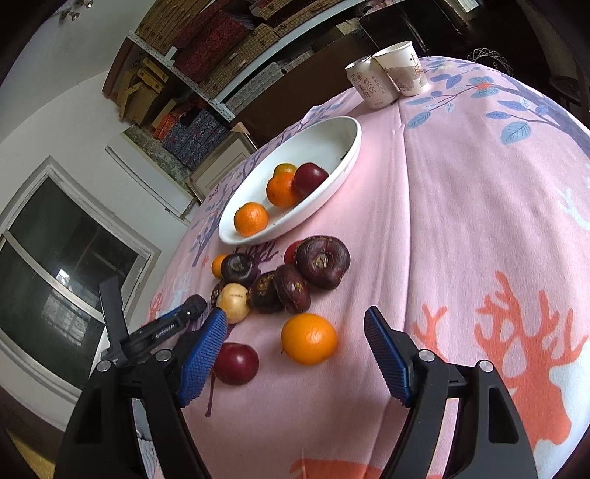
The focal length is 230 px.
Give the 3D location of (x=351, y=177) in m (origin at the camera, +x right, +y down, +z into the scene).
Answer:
(0.063, -0.086, 0.247)

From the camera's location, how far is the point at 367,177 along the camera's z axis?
0.23 metres

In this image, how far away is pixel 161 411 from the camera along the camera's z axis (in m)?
0.04

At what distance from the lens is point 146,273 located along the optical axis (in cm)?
125.1

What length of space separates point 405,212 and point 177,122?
1698 mm

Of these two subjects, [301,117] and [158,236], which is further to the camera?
[158,236]

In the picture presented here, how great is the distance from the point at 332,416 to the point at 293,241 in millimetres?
181

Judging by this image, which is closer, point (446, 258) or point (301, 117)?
point (446, 258)

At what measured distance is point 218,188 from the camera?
28.41 inches

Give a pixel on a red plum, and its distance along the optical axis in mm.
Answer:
[236,363], 156 mm

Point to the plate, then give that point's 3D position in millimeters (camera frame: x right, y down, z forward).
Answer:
(354,155), at (59, -99, 215)

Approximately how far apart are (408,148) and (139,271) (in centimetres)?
159.6

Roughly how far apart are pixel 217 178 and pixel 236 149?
281 millimetres

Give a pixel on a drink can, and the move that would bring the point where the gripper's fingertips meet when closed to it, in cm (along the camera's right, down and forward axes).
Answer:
[370, 87], offset (11.8, -30.0, 15.1)

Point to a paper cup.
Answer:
(402, 68)

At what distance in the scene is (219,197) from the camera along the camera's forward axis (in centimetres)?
65.0

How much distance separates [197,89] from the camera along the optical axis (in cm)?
98.7

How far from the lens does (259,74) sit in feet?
3.09

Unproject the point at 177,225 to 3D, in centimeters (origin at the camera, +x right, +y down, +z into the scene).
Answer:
(-84.3, -18.6, 145.2)

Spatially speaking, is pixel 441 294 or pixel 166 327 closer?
pixel 441 294

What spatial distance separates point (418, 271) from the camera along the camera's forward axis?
13.1 centimetres
